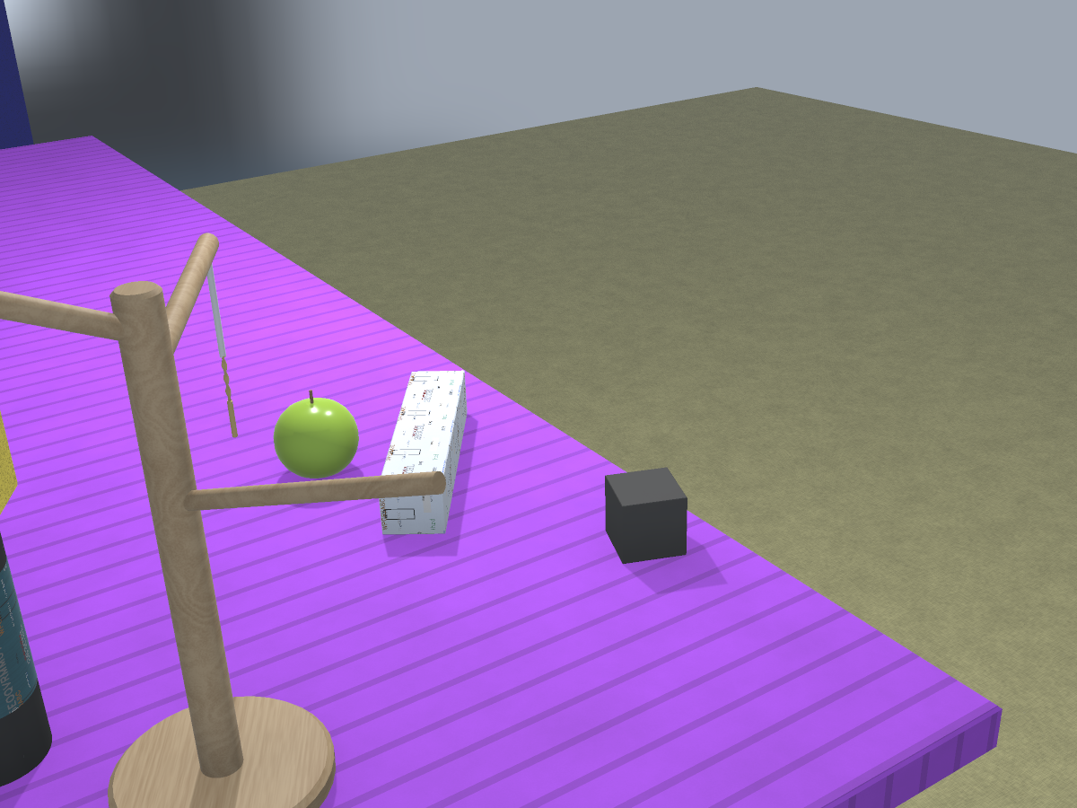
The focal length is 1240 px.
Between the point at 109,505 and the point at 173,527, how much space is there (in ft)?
1.248

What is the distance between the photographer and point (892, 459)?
285.2 centimetres

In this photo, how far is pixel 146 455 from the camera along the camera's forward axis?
544 mm

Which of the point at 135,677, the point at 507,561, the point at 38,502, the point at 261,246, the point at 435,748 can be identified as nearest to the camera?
the point at 435,748

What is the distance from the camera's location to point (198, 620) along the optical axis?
1.907 feet

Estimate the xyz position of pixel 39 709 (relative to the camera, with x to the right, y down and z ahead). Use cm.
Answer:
(-26.4, 16.2, 65.4)

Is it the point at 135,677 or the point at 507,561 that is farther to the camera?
the point at 507,561

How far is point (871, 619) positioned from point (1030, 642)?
0.276 m

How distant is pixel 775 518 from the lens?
2629 mm

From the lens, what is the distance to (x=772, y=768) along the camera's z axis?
634 millimetres

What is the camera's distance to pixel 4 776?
63.9 centimetres

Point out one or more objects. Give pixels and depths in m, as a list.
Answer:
- block [645, 514]: 0.799 m
- box [425, 450]: 0.884 m

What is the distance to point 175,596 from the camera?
1.887 feet

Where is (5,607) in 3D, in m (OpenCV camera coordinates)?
(-0.267, 0.102, 0.618)

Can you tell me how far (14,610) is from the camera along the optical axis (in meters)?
0.628

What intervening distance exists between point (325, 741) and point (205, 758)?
0.201ft

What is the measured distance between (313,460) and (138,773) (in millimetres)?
316

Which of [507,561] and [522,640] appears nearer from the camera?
[522,640]
